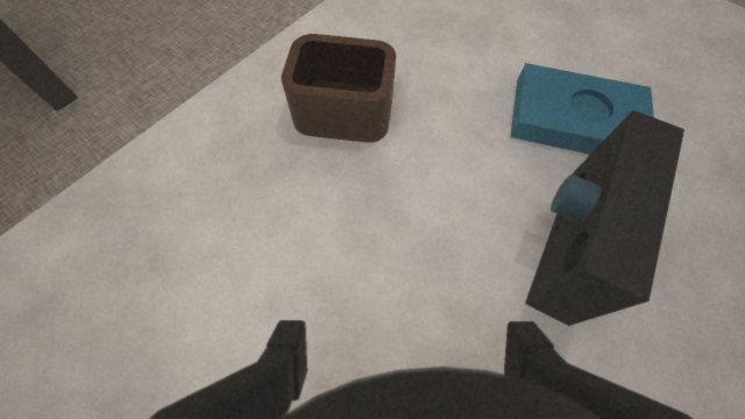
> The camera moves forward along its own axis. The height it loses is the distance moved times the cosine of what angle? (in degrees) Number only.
26
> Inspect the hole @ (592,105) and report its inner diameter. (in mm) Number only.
35
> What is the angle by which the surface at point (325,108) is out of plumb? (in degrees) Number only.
0
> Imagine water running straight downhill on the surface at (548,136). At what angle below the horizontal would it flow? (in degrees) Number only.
90
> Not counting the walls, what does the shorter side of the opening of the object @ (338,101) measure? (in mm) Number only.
48
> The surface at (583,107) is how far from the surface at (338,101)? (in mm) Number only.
209
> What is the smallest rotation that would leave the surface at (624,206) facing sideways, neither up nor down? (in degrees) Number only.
90
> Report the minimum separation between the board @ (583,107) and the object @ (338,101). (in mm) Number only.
105
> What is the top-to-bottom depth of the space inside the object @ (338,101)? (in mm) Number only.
42
